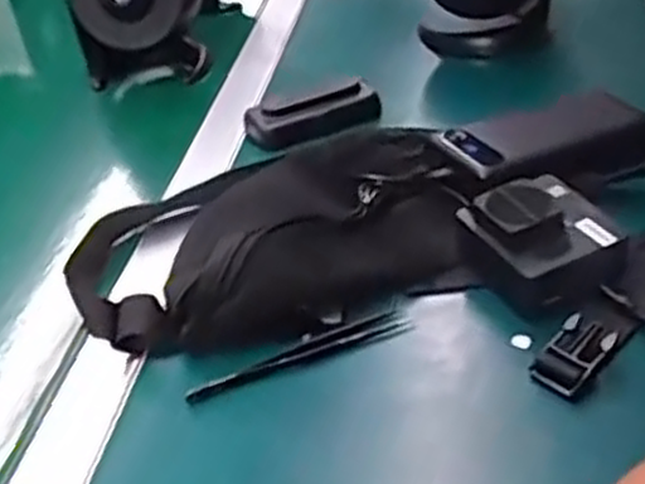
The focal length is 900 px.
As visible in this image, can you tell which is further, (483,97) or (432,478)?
(483,97)

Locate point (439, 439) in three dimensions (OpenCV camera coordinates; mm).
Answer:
(57, 97, 440)

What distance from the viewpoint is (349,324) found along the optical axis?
0.51 metres

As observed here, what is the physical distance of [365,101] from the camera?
709 mm

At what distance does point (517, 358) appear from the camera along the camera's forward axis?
1.561ft

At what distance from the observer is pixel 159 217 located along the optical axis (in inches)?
25.12

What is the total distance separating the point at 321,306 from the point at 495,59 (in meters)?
0.39

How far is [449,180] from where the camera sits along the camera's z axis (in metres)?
0.57

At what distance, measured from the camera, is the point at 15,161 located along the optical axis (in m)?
1.41

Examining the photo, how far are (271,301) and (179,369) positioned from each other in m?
0.07

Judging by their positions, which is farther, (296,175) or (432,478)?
(296,175)

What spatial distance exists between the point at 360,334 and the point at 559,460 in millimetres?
134

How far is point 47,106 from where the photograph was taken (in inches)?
52.49

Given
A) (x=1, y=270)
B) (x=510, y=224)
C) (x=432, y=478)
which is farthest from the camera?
(x=1, y=270)

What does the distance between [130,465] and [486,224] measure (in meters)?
0.23

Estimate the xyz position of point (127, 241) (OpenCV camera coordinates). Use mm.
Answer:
(-133, 0, 622)

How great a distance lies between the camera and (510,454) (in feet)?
1.41

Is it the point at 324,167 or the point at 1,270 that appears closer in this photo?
the point at 324,167

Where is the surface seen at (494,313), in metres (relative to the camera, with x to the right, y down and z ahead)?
(0.101, 0.042, 0.521)

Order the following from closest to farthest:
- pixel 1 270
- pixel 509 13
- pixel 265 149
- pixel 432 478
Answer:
pixel 432 478, pixel 265 149, pixel 509 13, pixel 1 270

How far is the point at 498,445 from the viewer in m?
0.43

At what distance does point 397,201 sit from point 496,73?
0.909ft

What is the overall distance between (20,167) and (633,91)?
921mm
